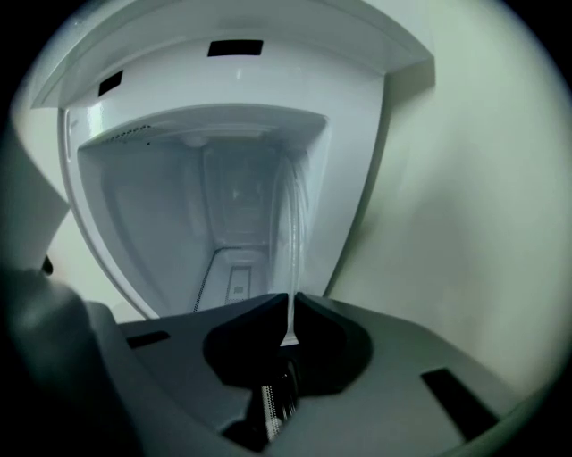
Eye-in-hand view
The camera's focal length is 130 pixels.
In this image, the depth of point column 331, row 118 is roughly 6.6 cm.
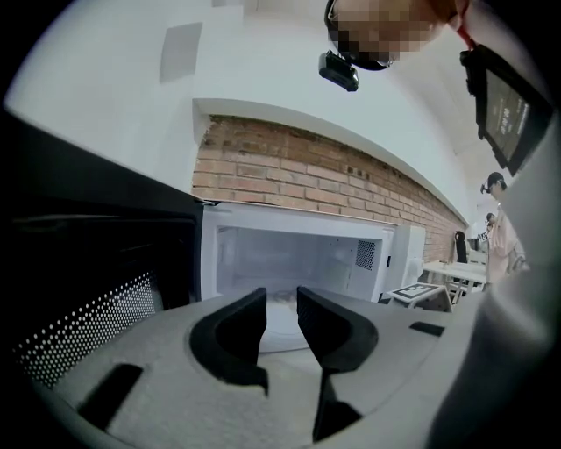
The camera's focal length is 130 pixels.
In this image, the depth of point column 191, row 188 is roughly 46.0 cm.
